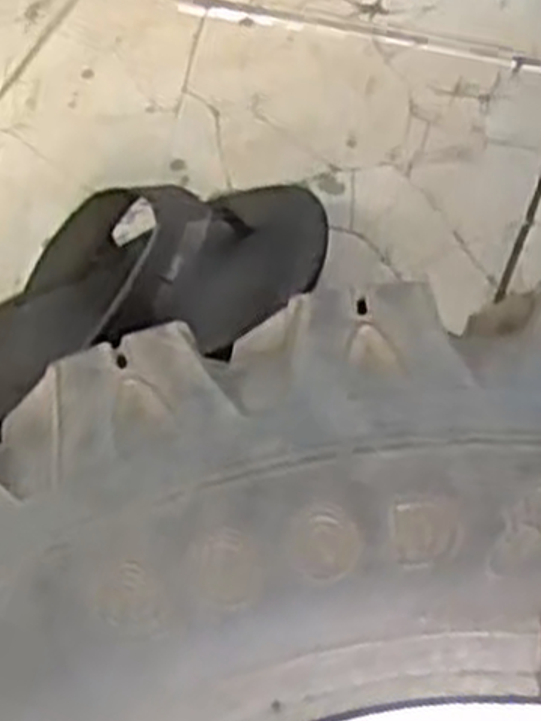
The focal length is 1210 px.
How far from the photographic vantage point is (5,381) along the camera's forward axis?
2.348ft

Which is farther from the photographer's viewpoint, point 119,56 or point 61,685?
point 119,56

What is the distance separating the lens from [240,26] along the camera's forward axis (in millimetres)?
887

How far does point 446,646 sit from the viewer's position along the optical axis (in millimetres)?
420

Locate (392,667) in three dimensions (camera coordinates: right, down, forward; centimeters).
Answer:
(4.1, 10.2, 42.0)

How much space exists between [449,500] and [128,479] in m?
0.11

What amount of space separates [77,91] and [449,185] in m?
0.28

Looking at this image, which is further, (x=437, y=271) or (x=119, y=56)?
(x=119, y=56)

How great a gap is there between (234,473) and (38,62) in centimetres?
52.7

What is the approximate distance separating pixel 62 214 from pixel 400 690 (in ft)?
1.49

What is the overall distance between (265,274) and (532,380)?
11.41 inches

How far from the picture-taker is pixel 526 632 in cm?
41.8

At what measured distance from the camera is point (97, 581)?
412mm

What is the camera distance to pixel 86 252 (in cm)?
74.7

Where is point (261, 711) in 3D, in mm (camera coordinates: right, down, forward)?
(-3, 116, 416)

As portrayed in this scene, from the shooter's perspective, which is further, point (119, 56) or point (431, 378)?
point (119, 56)

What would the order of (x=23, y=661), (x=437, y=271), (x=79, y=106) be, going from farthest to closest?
(x=79, y=106) → (x=437, y=271) → (x=23, y=661)

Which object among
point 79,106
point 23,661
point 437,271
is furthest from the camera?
point 79,106

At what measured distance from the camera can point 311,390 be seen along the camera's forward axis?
1.502 ft

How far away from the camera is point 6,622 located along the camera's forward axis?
0.41 meters

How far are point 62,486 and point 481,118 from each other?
0.47 metres

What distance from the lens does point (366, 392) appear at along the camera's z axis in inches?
17.86

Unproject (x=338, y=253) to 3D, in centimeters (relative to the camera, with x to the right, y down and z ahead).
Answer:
(4.3, -6.8, 75.9)
